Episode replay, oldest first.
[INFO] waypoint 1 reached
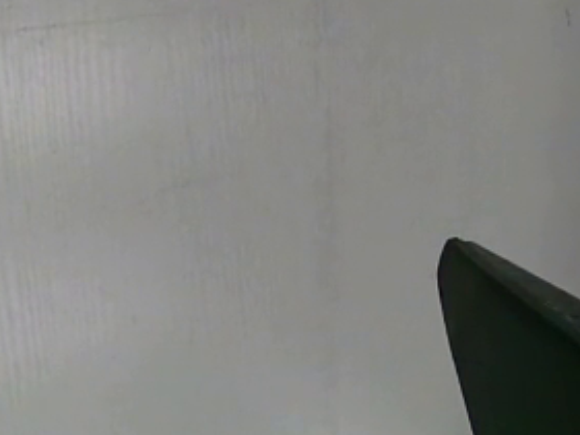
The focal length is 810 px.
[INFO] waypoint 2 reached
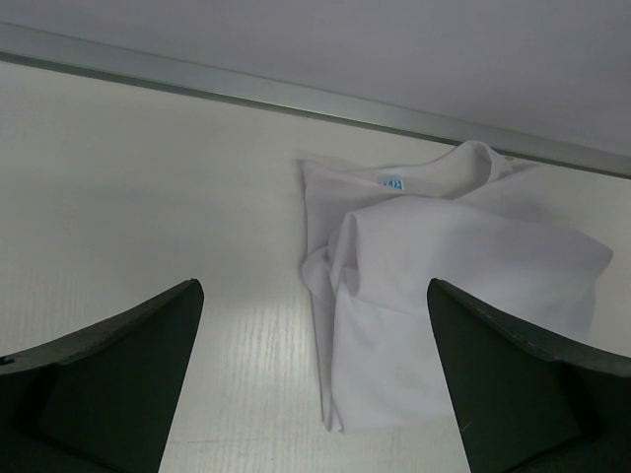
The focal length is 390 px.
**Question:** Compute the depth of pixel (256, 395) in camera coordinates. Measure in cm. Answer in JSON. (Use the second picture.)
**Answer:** {"value_cm": 29.4}

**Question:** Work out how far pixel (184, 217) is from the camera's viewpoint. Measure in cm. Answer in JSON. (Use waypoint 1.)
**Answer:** {"value_cm": 40.8}

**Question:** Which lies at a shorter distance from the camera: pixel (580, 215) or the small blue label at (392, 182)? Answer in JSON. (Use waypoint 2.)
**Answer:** {"value": "small blue label at (392, 182)"}

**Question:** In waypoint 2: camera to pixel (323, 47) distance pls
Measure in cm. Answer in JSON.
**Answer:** {"value_cm": 26.9}

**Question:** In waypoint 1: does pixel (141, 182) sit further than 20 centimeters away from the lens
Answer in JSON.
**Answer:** {"value": true}

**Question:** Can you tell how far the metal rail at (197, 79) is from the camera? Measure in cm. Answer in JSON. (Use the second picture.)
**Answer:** {"value_cm": 30.1}

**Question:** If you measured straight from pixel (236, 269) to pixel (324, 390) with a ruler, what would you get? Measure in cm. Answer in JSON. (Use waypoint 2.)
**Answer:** {"value_cm": 11.9}

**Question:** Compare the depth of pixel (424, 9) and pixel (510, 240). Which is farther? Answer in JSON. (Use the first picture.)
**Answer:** {"value": "pixel (510, 240)"}

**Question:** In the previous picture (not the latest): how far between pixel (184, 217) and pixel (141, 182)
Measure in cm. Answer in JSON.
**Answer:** {"value_cm": 3.2}

